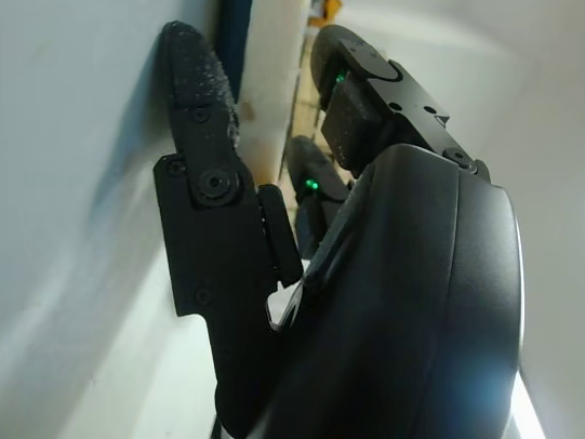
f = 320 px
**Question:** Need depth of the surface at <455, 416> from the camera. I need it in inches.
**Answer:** I'd say 2 in.

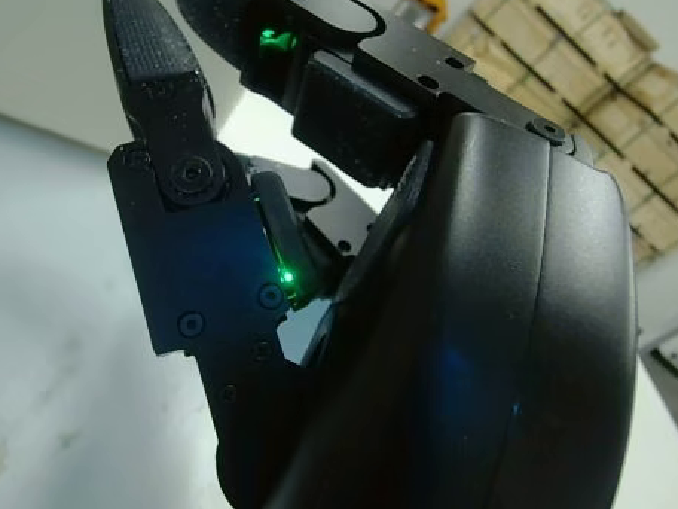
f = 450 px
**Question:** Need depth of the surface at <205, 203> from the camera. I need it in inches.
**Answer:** I'd say 3 in.

